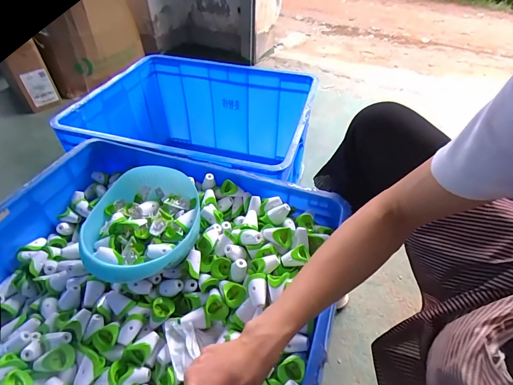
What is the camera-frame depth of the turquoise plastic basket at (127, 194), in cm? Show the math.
Edge pixels: (81, 226), (200, 226)
True span across the line of sight ≈ 19.0 cm
Apparent span = 200 - 81 = 119 px
Focal length ≈ 310 px
Depth = focal length · true span / apparent span = 310 · 19.0 / 119 = 49.5 cm
